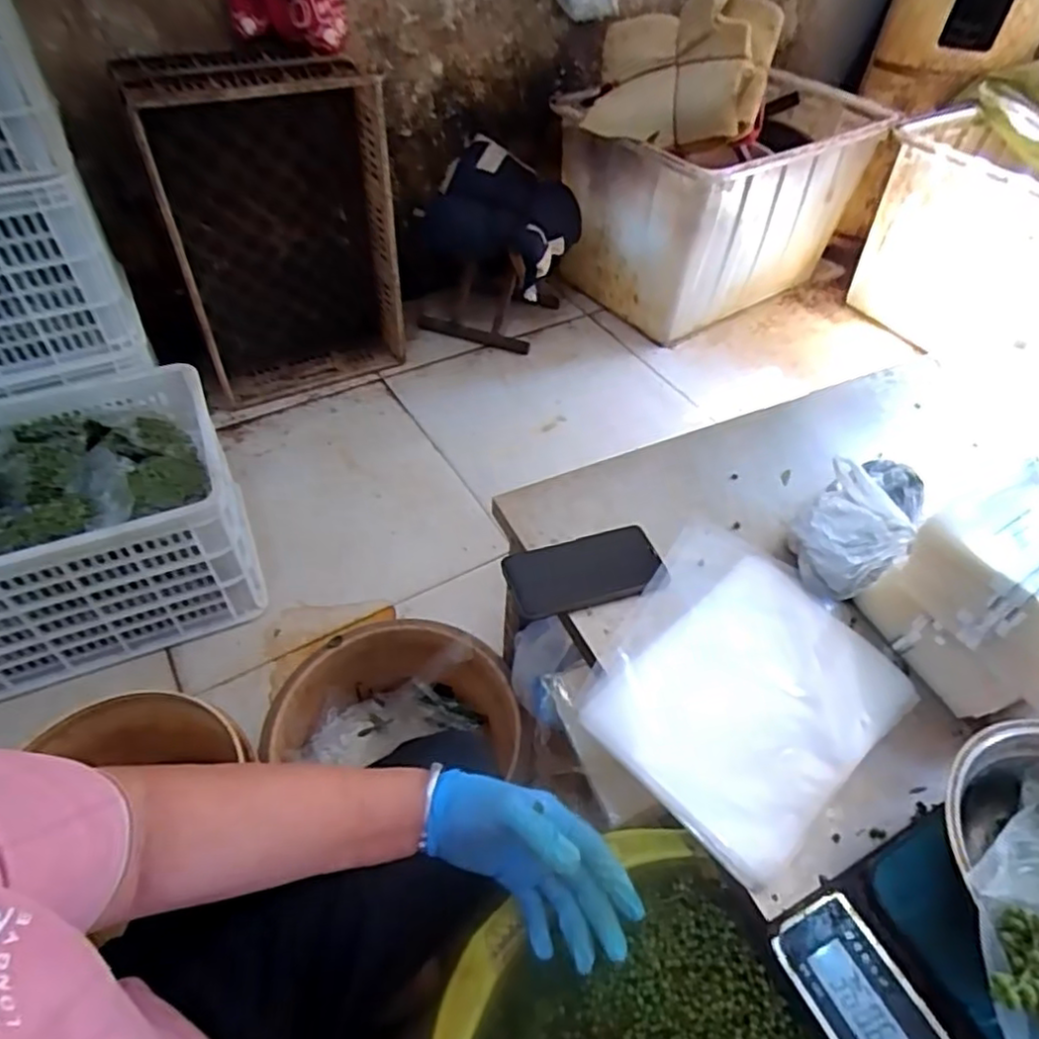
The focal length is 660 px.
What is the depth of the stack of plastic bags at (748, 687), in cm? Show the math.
Endpoints: (631, 617), (841, 786)
Physical size: about 23.5 cm
Size in the image = sqrt((841 - 631)^2 + (786 - 617)^2) = 270 px
Depth = focal length * physical size / size in the image = 660 * 23.5 / 270 = 57.4 cm
